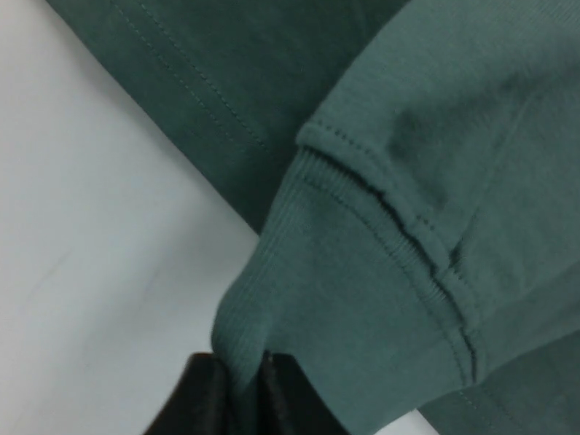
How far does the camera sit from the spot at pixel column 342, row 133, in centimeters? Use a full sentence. The spot at pixel column 342, row 133 appears at a camera distance of 16.7 cm.
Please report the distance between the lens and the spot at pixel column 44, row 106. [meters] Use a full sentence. From the lens, the spot at pixel column 44, row 106 is about 0.206 m away.
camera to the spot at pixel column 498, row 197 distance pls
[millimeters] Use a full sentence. The depth of the spot at pixel column 498, row 197 is 180 mm.
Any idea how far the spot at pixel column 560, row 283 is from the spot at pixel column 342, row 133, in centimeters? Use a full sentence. The actual distance between the spot at pixel column 560, row 283 and the spot at pixel column 342, row 133 is close to 7.8 cm.
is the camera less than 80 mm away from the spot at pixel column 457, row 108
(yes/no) no
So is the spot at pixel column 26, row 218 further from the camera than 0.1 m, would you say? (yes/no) yes
